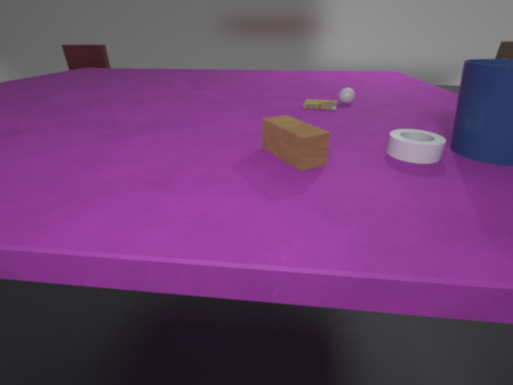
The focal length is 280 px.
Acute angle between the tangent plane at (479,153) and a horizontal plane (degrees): 81 deg
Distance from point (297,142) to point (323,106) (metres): 0.249 m
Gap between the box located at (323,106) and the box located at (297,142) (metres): 0.182 m
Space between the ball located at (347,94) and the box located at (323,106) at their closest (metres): 0.008 m
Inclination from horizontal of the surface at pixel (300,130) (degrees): 1 deg
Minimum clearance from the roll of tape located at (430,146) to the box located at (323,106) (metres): 0.170 m
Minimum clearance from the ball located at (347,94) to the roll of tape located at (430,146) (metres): 0.200 m
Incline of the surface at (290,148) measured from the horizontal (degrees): 90 deg
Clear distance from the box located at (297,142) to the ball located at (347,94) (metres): 0.229 m
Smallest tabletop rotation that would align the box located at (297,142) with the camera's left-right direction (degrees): 61 deg
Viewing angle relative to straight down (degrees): 61 deg
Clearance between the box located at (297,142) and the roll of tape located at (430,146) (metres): 0.077 m
